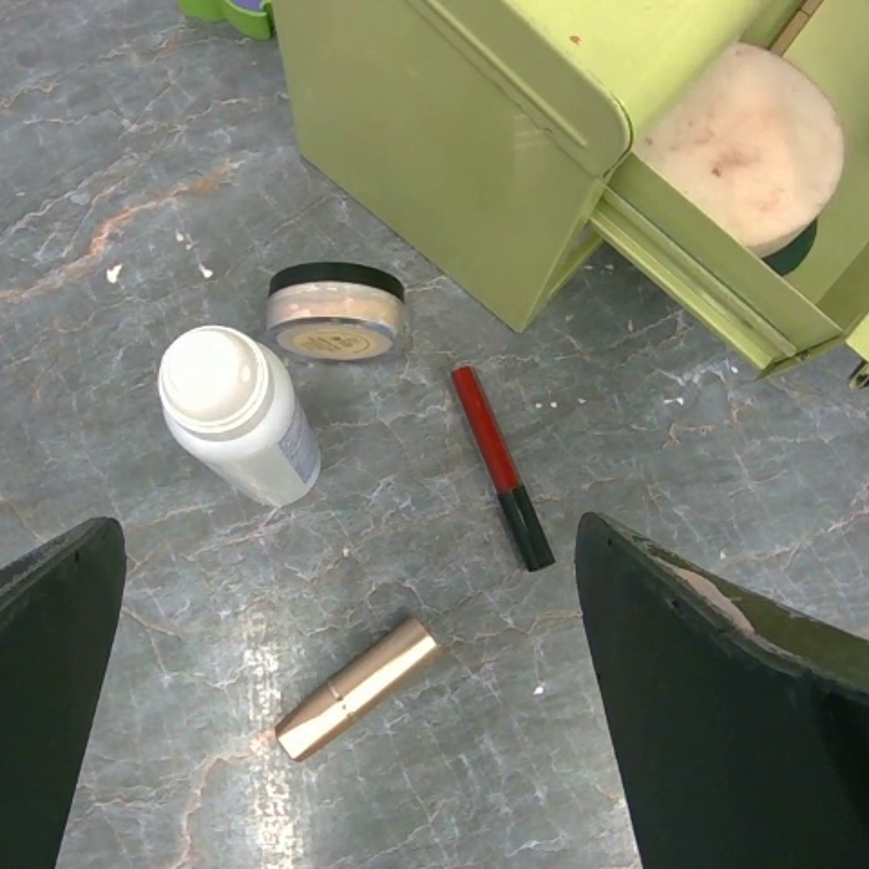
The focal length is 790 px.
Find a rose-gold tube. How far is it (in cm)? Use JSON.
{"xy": [393, 659], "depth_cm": 33.9}
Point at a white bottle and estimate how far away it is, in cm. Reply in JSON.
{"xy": [234, 417], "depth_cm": 23.6}
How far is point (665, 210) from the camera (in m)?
0.27
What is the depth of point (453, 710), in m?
0.35
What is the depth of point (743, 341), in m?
0.29
